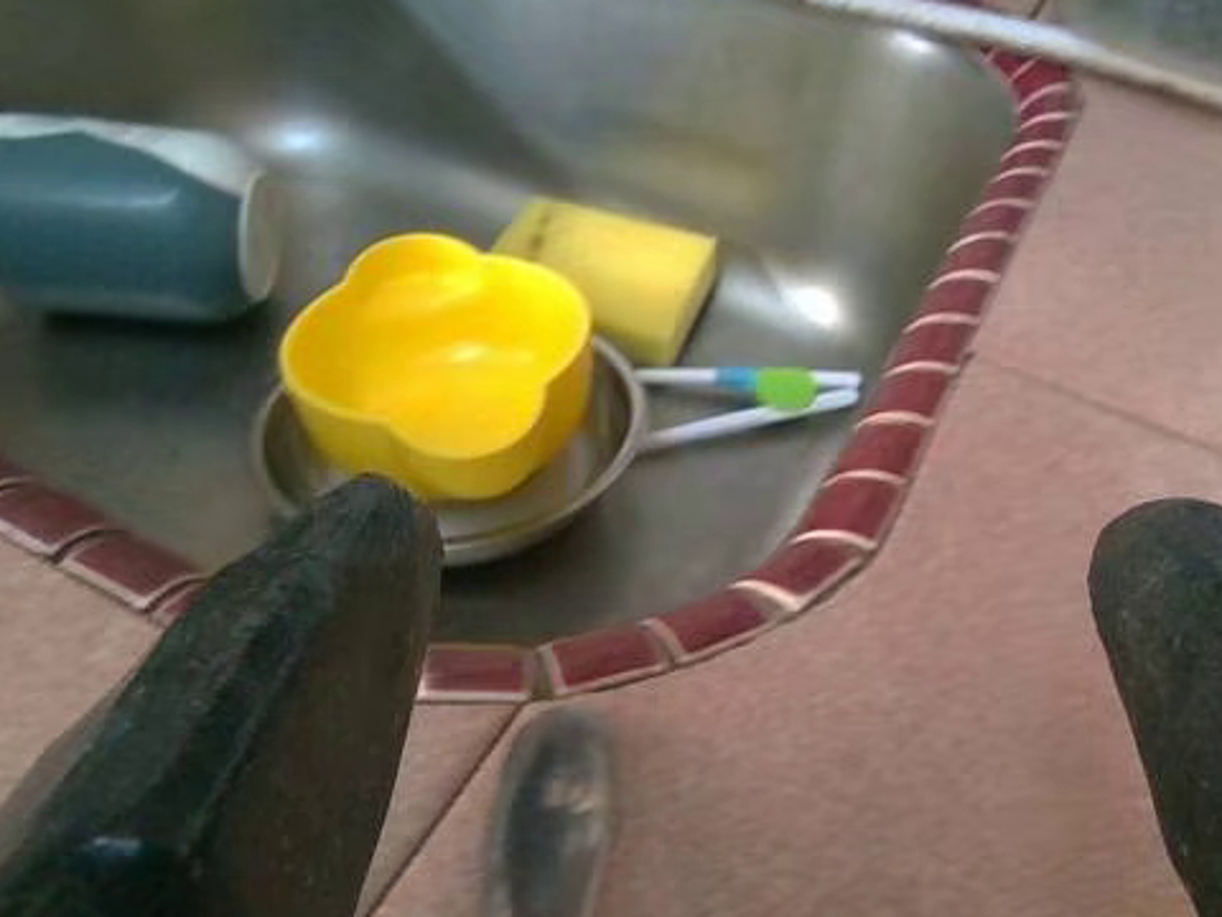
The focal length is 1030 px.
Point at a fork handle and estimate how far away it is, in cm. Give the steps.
Position in the image: (528, 885)
Edge pixels: (484, 898), (589, 915)
Size in pixels = sqrt((589 - 484)^2 + (915 - 898)^2) = 106 px
Actual size: about 1.4 cm
Depth = focal length * actual size / size in pixels = 1030 * 1.4 / 106 = 13.6 cm
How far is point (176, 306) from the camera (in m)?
0.410
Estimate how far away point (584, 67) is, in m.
0.438
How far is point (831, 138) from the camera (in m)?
0.405
